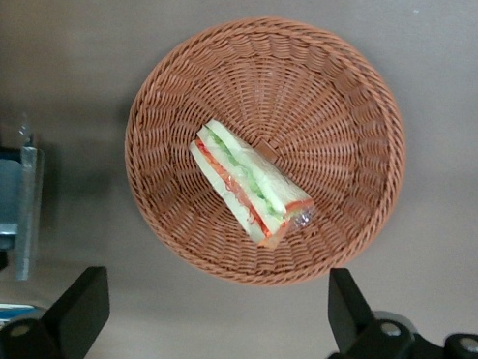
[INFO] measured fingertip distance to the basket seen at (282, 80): 28.0 centimeters
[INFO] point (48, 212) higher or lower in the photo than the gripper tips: higher
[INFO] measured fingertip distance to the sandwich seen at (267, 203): 18.1 centimeters
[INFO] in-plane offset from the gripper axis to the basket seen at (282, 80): right by 4.9 centimeters and up by 8.9 centimeters
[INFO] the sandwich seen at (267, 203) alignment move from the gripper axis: right by 3.0 centimeters and down by 2.3 centimeters
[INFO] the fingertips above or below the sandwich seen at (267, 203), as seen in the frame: below
